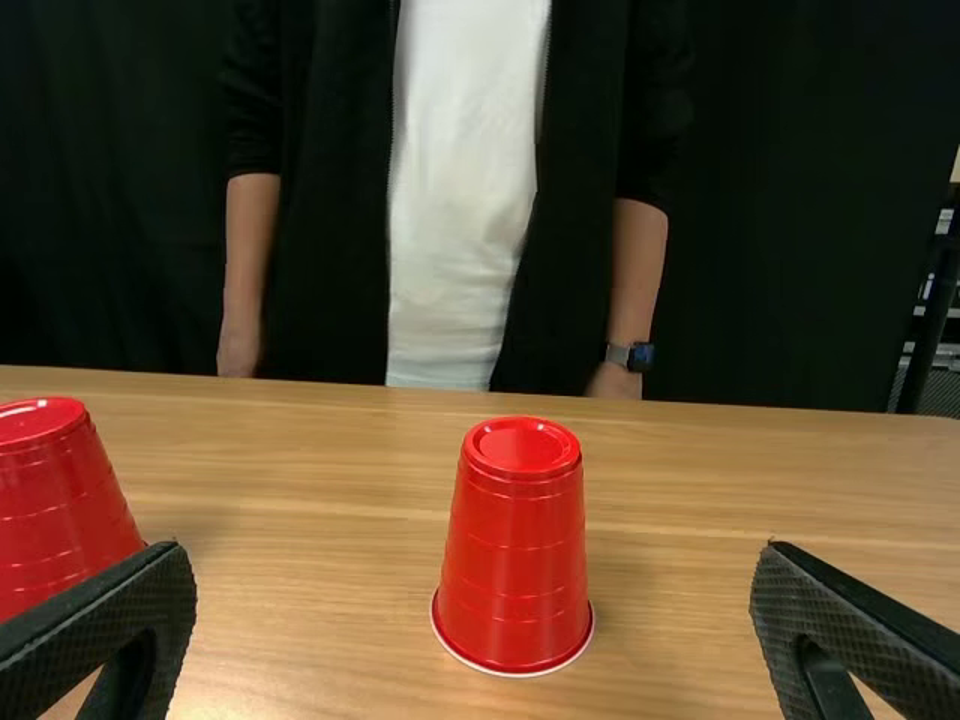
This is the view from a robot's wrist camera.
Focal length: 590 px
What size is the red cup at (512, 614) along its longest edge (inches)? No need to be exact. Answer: About 5 inches
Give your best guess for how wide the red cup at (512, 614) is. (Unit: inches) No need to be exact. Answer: About 3 inches
